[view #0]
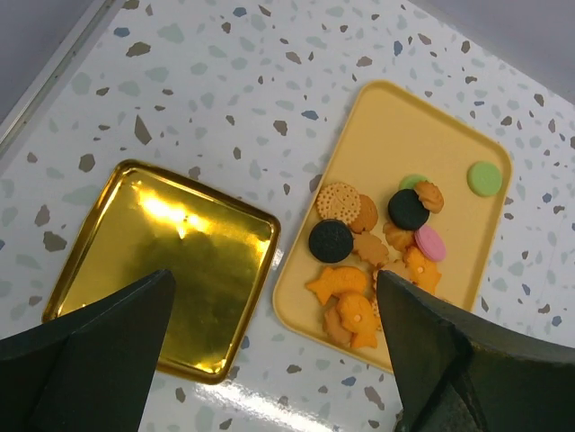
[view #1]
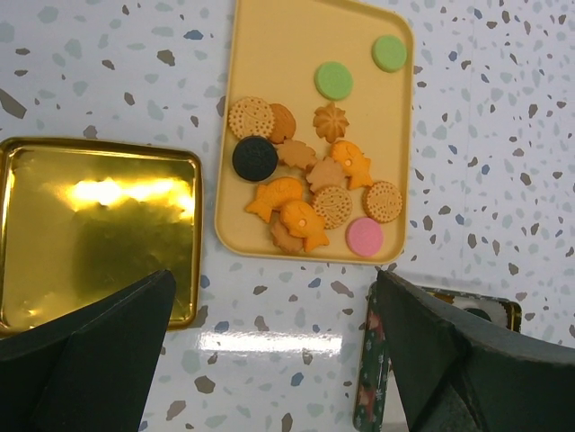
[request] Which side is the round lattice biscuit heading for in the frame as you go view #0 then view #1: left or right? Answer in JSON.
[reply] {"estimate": "left"}
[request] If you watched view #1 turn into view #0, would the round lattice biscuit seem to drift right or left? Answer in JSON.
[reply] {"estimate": "right"}
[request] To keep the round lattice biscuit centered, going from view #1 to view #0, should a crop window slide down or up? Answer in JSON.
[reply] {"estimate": "down"}
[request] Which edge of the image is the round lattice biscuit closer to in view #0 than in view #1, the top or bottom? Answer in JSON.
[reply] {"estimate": "bottom"}
